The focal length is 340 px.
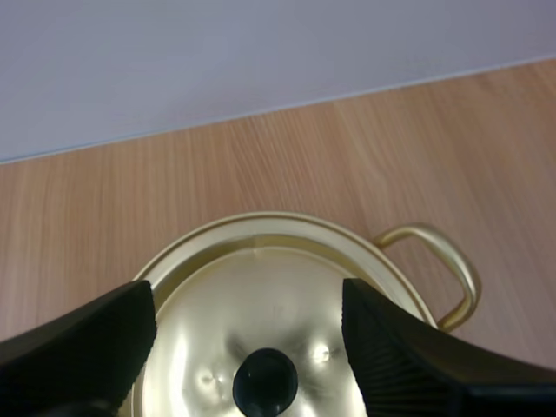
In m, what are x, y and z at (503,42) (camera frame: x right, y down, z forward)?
(0.177, -0.134, 0.271)

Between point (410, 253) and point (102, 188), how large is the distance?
248 mm

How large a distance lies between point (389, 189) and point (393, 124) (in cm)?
6.1

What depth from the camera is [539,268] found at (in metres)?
0.23

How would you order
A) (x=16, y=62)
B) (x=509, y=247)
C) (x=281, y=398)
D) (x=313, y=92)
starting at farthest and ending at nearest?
1. (x=313, y=92)
2. (x=509, y=247)
3. (x=16, y=62)
4. (x=281, y=398)

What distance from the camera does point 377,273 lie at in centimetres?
17.2

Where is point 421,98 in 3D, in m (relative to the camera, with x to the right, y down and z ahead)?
(0.119, -0.095, 0.291)

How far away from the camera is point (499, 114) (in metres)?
0.28

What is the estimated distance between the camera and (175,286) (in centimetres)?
18.2

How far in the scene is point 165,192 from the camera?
0.27m

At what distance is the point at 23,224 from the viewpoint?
0.885 ft

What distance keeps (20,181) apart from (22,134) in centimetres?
4.5

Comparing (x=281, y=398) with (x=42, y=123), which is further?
(x=42, y=123)

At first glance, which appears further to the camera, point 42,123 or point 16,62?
point 42,123

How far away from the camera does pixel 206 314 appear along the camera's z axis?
177 mm

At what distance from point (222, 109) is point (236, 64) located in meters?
0.05

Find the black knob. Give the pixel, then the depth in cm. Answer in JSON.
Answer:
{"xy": [265, 380], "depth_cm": 13.5}

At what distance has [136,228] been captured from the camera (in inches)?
10.31
